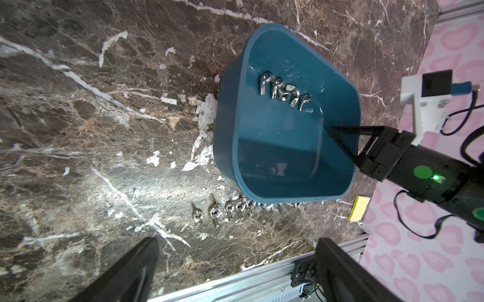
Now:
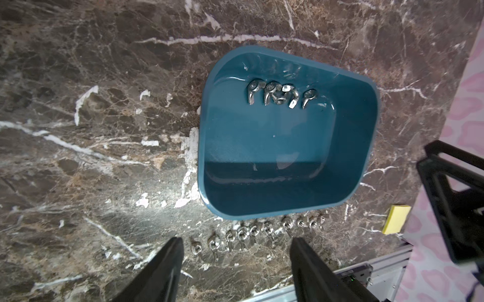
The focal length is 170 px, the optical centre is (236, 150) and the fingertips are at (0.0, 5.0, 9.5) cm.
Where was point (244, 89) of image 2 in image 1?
[256, 79]
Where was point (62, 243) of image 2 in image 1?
[64, 193]
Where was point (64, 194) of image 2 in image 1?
[75, 139]
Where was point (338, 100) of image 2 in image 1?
[325, 104]
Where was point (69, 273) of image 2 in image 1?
[65, 229]
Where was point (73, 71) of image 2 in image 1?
[106, 10]
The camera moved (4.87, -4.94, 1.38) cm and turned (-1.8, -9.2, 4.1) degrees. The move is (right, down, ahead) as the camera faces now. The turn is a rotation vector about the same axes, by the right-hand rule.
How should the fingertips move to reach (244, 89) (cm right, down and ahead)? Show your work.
Match in image 1: (256, 79)
Lens distortion: small
Corrected for the turn = (256, 79) rotated by (1.8, 9.2, -4.1) degrees = (279, 68)
Parallax in x = 279 - 244 = 35 px
Pixels from centre = 279 - 236 = 43 px
Depth = (focal length · move right - pixels from centre · move ahead) / parallax = (170 · 4.87 - 43 · 1.38) / 35 = (827.9 - 59.34) / 35 = 768.56 / 35 = 22.0 cm
Right of the camera ≈ 1.0 cm
Down from the camera ≈ -7.4 cm
Offset = (right, down, depth) - fingertips = (1.0, -7.4, 22.0) - (0.0, 5.0, 9.5) = (1.0, -12.4, 12.5) cm
Between the fingers? no
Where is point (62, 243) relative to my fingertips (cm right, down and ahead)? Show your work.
Match in image 1: (64, 193)
Lens distortion: small
Corrected for the turn = (64, 193) rotated by (1.8, 9.2, -4.1) degrees = (116, 192)
Parallax in x = 116 - 62 = 54 px
Pixels from centre = 116 - 236 = -120 px
Depth = (focal length · move right - pixels from centre · move ahead) / parallax = (170 · 4.87 - (-120) · 1.38) / 54 = (827.9 - (-165.6)) / 54 = 993.5 / 54 = 18.4 cm
Right of the camera ≈ -18.9 cm
Down from the camera ≈ 9.5 cm
Offset = (right, down, depth) - fingertips = (-18.9, 9.5, 18.4) - (0.0, 5.0, 9.5) = (-18.9, 4.5, 8.9) cm
Between the fingers? no
